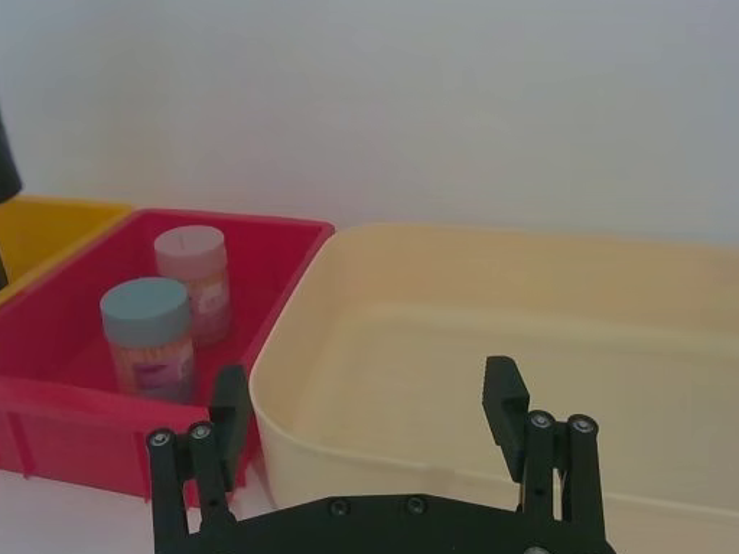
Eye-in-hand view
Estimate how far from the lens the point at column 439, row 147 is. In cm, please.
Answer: Its depth is about 48.4 cm.
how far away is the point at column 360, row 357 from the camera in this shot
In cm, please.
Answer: The camera is 41.7 cm from the point at column 360, row 357.
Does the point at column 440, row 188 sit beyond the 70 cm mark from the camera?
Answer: no
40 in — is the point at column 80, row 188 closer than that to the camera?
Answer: yes
